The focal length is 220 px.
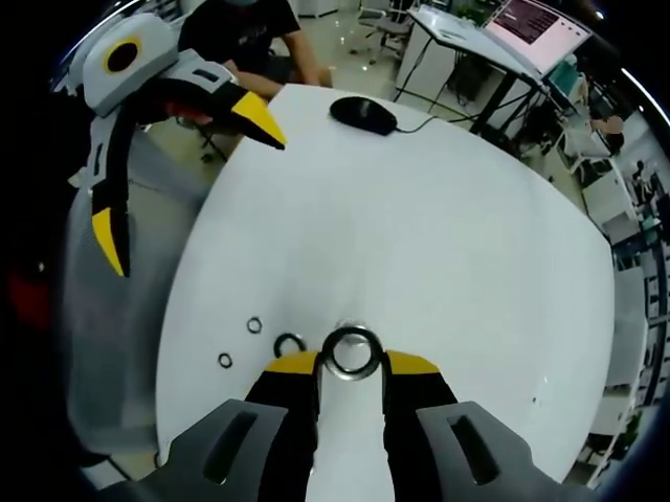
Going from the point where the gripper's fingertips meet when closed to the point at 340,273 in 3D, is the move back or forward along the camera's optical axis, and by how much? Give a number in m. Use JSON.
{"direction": "forward", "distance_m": 0.121}

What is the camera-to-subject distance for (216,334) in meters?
0.214

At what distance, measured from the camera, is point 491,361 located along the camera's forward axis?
23.1cm

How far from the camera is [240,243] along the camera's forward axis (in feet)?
0.806

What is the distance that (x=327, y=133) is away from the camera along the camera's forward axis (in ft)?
0.996

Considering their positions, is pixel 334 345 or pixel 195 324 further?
pixel 195 324

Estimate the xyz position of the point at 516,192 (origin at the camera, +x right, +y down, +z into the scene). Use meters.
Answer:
(0.331, -0.120, 0.316)

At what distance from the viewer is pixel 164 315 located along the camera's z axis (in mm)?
211

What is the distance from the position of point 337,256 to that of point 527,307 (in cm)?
30.9

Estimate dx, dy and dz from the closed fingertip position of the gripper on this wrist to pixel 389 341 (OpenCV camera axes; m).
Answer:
(0.048, 0.033, 0.105)

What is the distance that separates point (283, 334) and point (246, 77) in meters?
0.749

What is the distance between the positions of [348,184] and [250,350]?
235 millimetres

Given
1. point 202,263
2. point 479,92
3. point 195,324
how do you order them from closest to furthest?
1. point 195,324
2. point 202,263
3. point 479,92

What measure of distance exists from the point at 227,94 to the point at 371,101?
25.8 centimetres

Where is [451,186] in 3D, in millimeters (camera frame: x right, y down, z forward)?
(165, -105, 297)

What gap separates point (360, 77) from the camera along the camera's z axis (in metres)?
1.496

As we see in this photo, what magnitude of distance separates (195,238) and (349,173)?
22.3 centimetres

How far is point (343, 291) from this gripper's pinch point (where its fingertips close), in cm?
11.8

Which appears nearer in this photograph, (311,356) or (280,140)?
(311,356)

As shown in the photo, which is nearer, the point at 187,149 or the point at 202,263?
the point at 202,263

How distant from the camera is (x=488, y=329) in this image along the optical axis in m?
0.242

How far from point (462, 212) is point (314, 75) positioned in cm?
78.3

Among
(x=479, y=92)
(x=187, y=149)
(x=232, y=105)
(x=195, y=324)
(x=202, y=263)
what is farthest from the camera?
(x=479, y=92)

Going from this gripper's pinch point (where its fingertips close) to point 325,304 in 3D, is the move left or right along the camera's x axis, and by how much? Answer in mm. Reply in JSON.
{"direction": "left", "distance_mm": 23}

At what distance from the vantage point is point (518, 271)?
27.1 cm

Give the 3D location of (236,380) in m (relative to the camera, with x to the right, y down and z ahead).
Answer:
(-0.121, 0.140, 0.202)

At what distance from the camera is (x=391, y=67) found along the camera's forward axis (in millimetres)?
1626
